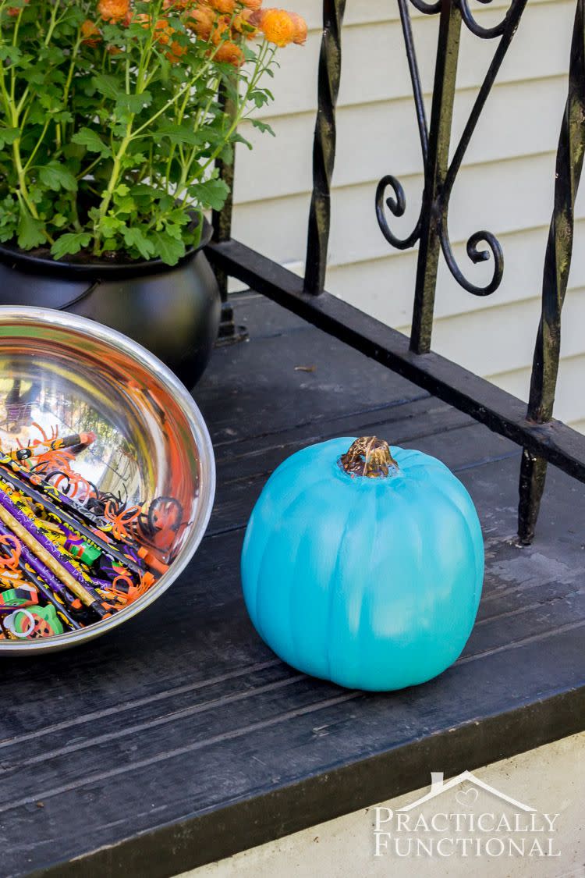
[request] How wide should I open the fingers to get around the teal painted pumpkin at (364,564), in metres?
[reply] About 0.224 metres
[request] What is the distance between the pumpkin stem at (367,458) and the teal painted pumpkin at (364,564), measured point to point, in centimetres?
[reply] About 10.3 centimetres
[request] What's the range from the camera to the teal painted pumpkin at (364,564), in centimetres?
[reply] About 156.0 centimetres
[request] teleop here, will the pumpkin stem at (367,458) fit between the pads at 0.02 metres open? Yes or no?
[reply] No
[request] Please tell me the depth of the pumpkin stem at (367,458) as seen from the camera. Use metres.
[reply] About 1.601 metres
